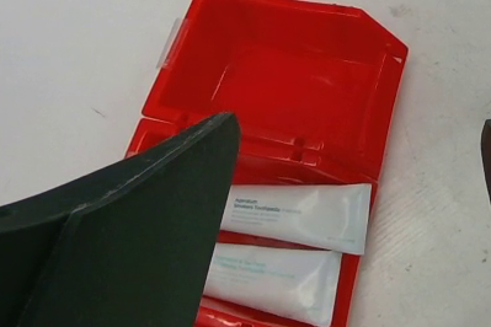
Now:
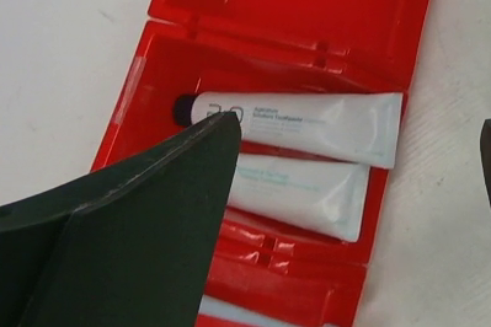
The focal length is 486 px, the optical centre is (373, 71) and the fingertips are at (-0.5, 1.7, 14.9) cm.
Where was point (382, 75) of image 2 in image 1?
[353, 167]
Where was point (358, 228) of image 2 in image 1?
[331, 314]
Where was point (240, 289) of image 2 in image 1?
out of view
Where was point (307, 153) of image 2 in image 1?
[283, 241]
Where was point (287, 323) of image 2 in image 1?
out of view
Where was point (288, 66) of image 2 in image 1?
[268, 160]
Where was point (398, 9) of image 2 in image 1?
[367, 107]
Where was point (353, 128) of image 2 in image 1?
[327, 216]
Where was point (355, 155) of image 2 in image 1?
[328, 242]
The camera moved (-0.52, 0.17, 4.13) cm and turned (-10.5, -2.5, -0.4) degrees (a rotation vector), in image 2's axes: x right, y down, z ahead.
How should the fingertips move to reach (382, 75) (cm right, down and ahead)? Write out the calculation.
In image 1: (353, 167)
Lens distortion: small
Without the rotation = (353, 167) rotated by (10.5, 2.5, 0.4) degrees = (374, 77)
Disparity in x = 374 - 382 = -8 px, too small to triangulate
Estimated depth ~ 32.2 cm
Right of the camera = (x - centre x) * depth / focal length = (382 - 373) * 32.2 / 486 = 0.6 cm
Down from the camera = (y - centre y) * depth / focal length = (75 - 71) * 32.2 / 486 = 0.3 cm
Offset = (right, down, depth) - fingertips = (0.6, 0.3, 32.2) - (-0.5, 1.7, 14.9) = (1.1, -1.4, 17.3) cm
Between the fingers? no
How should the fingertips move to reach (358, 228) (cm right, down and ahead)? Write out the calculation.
In image 1: (331, 314)
Lens distortion: small, but the shift is too small to rely on once the turn is undone
Estimated depth ~ 30.5 cm
Right of the camera = (x - centre x) * depth / focal length = (358 - 373) * 30.5 / 486 = -0.9 cm
Down from the camera = (y - centre y) * depth / focal length = (228 - 71) * 30.5 / 486 = 9.9 cm
Offset = (right, down, depth) - fingertips = (-0.9, 9.9, 30.5) - (-0.5, 1.7, 14.9) = (-0.4, 8.2, 15.6) cm
Between the fingers? no
